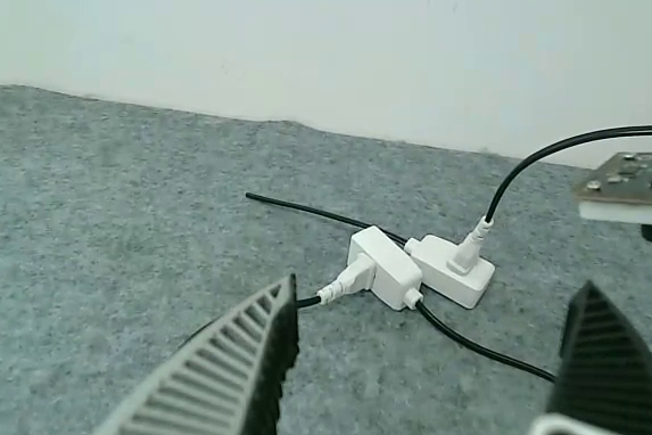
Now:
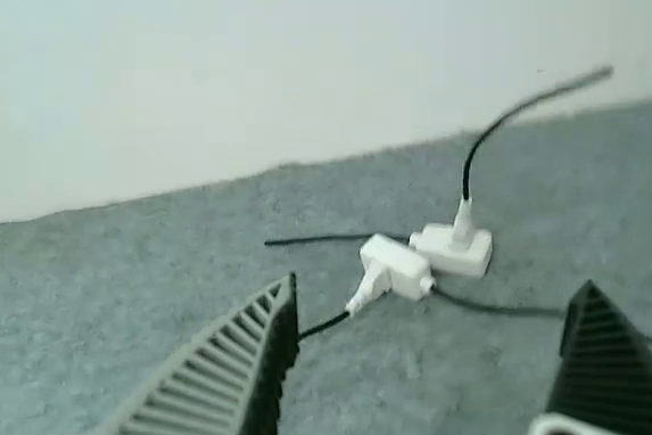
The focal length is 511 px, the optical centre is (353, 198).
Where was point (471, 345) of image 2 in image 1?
[442, 380]
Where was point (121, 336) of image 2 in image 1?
[52, 241]
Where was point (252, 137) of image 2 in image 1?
[265, 79]
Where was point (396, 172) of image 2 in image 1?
[405, 169]
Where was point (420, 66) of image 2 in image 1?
[468, 68]
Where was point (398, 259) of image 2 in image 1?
[391, 260]
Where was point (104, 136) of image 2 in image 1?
[106, 20]
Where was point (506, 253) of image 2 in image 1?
[502, 292]
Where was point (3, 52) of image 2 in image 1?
out of view
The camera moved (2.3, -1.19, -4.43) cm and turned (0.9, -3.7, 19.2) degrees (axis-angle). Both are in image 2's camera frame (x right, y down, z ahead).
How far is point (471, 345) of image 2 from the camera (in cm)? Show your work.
Same point in image 1: (442, 380)
Lens distortion: small
With the camera's turn undone = (442, 380) rotated by (-0.9, 3.7, -19.2) degrees = (534, 346)
Parallax in x = 534 − 471 = 63 px
Pixels from centre = 534 − 353 = 181 px
Depth = (focal length × move right − pixels from centre × move ahead) / parallax = (511 × 2.3 − 181 × (-4.43)) / 63 = (1175.3 − (-801.83)) / 63 = 1977.13 / 63 = 31.4 cm
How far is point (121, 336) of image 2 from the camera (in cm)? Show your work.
Same point in image 1: (52, 241)
Lens distortion: small
With the camera's turn undone = (52, 241) rotated by (-0.9, 3.7, -19.2) degrees = (124, 336)
Parallax in x = 124 − 121 = 3 px, too small to triangulate
Depth by eye ≈ 40.2 cm
